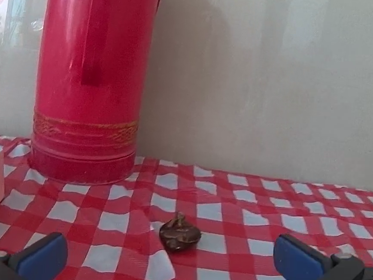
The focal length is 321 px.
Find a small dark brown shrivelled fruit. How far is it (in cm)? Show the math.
Pixel: (179, 234)
Endpoints: (164, 248), (191, 223)
Apparent size = √((191 − 164)² + (248 − 223)²) = 37 px
Actual size ≈ 3.5 cm
Distance = focal length × actual size ÷ apparent size = 321 × 3.5 ÷ 37 = 30.4 cm
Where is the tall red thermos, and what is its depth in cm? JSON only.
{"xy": [97, 49], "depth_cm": 32.6}
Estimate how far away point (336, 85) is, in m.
0.490
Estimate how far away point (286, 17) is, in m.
0.456
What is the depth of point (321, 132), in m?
0.516
